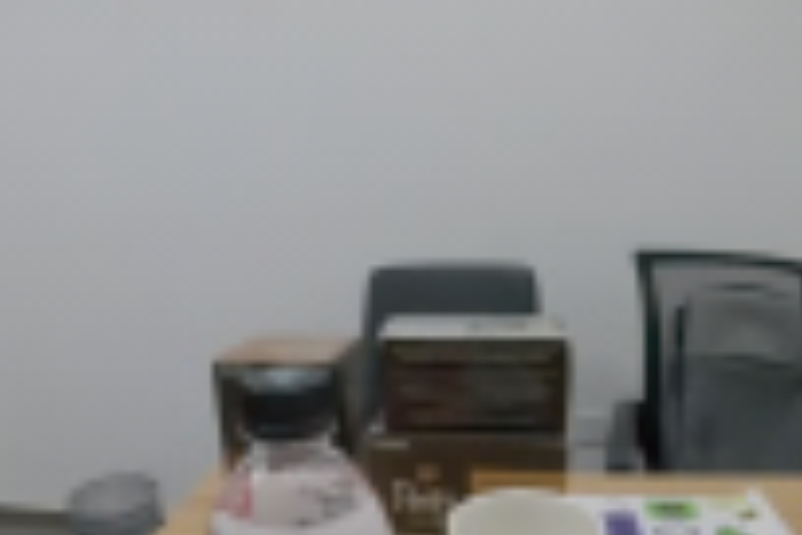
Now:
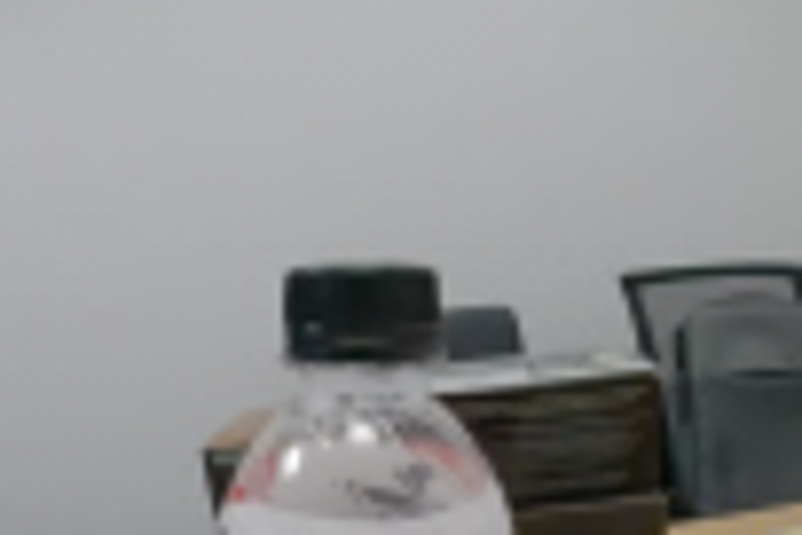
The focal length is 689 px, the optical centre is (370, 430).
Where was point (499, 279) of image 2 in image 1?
[527, 240]
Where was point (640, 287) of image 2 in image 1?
[653, 264]
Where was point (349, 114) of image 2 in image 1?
[402, 71]
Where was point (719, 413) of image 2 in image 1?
[708, 391]
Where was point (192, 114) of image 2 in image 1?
[254, 56]
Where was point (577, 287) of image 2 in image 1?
[601, 256]
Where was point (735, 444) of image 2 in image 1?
[718, 422]
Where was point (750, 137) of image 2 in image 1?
[785, 135]
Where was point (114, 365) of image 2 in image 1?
[159, 283]
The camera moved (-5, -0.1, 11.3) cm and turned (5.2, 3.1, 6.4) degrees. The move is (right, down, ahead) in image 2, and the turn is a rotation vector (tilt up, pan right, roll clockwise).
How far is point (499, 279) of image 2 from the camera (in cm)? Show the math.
In image 1: (527, 240)
Lens distortion: too large to triangulate
Depth ~ 156.0 cm
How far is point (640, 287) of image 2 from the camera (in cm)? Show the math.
In image 1: (653, 264)
Lens distortion: too large to triangulate
Depth ~ 122.0 cm
